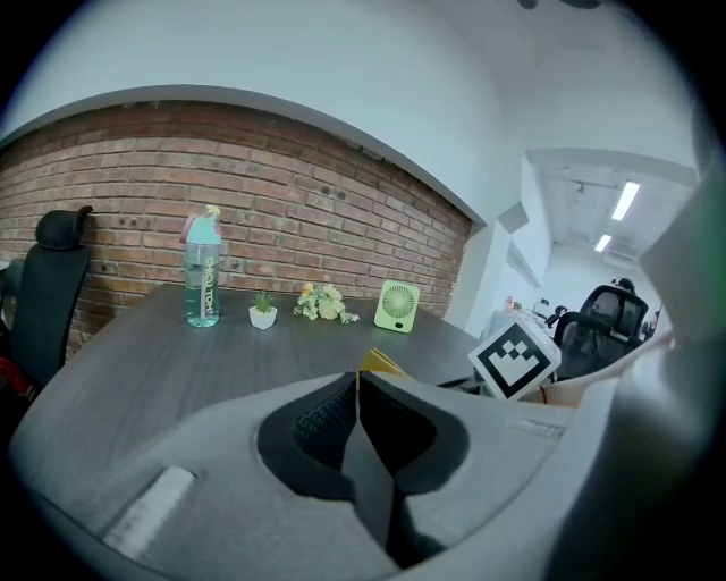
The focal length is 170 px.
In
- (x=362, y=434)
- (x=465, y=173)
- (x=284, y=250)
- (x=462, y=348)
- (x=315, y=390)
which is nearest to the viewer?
(x=315, y=390)

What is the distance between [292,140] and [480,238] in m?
1.327

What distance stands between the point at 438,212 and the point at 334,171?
0.687 metres

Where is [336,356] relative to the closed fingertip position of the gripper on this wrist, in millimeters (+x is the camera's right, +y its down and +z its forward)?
(-64, 102, 261)

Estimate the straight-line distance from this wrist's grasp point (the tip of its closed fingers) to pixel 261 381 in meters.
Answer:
0.246

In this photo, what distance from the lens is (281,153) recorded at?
510mm

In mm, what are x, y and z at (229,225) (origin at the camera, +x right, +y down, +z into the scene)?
(-472, -227, 507)

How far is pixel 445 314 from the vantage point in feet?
4.378

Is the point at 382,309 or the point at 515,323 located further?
the point at 382,309

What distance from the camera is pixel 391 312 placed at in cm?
58.5

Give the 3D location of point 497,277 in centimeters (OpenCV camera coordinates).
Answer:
(115.7, -9.3, 122.9)

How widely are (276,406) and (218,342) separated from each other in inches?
14.10

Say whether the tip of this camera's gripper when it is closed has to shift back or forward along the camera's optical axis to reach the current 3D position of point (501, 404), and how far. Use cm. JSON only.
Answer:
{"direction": "back", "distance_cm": 5.5}

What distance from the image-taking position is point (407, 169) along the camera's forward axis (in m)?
0.701

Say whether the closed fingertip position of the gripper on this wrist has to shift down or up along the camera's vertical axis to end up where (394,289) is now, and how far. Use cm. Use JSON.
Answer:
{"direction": "up", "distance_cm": 4.8}

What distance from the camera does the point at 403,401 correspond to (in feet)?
0.231

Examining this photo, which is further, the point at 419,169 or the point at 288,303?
the point at 419,169

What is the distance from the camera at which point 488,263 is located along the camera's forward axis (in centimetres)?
109.0

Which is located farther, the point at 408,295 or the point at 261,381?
the point at 408,295

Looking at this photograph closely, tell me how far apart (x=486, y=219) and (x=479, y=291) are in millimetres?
525

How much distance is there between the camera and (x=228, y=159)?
42.8cm

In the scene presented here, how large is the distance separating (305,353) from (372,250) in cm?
60.3

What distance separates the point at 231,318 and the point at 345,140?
30.52 inches

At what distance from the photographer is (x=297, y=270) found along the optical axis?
679 millimetres

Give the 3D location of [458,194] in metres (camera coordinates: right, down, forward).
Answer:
(0.548, -0.527, 0.815)

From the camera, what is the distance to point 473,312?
117.2 cm

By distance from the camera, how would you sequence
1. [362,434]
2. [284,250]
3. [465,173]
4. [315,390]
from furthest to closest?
1. [465,173]
2. [284,250]
3. [362,434]
4. [315,390]
